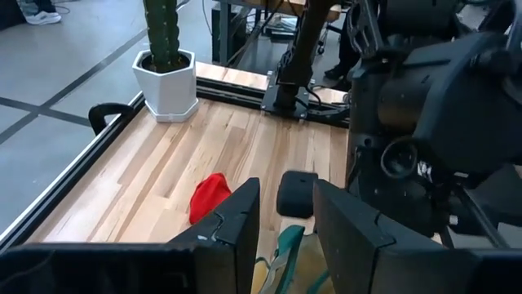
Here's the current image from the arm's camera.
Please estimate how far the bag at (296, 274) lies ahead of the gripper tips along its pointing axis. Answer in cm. 14.9 cm
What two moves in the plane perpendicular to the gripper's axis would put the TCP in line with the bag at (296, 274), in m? right by 0.030 m, then down by 0.193 m
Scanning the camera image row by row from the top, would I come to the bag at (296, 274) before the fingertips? no
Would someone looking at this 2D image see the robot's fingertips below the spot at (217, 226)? no
